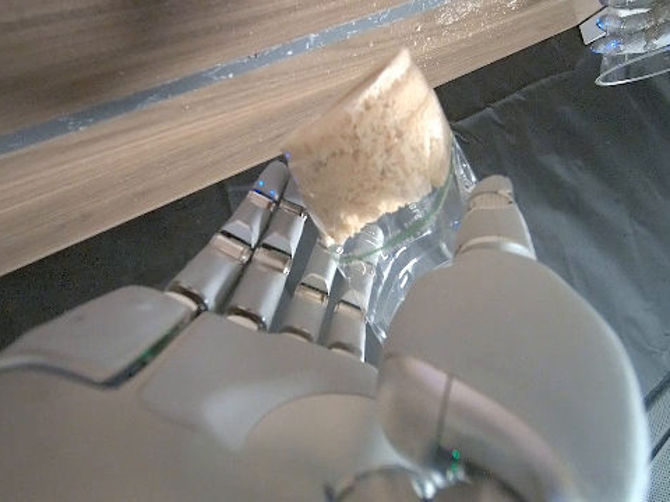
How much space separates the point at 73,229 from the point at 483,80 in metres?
0.727

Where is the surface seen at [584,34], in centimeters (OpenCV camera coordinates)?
(57.6, -46.3, 73.8)

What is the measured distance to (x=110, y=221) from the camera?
0.383 metres

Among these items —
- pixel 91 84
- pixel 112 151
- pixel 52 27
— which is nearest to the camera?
pixel 52 27

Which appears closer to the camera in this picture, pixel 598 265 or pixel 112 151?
pixel 112 151

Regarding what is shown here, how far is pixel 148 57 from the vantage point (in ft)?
0.547

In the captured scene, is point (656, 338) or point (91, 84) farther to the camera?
point (656, 338)

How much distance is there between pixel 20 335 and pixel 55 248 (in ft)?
0.422

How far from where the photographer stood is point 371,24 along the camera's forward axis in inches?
9.99

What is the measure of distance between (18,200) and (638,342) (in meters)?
1.143

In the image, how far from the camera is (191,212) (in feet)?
1.525

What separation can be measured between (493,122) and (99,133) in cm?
67.0

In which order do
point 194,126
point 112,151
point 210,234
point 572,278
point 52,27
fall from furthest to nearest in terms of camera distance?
point 572,278 → point 210,234 → point 194,126 → point 112,151 → point 52,27

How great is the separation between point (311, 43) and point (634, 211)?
0.918m

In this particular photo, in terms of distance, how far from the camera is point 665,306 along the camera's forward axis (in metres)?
0.791

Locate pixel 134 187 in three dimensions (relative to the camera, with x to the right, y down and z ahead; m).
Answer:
(-0.206, -0.060, 0.320)

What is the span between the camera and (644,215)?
30.58 inches

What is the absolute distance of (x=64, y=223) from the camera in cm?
31.9

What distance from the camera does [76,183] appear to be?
0.251 metres

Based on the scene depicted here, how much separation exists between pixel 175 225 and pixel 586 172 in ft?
2.835

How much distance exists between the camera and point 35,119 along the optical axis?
0.167m

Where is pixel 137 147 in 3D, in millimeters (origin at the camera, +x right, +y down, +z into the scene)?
(-157, -76, 248)

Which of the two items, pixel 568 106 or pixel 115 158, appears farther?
pixel 568 106
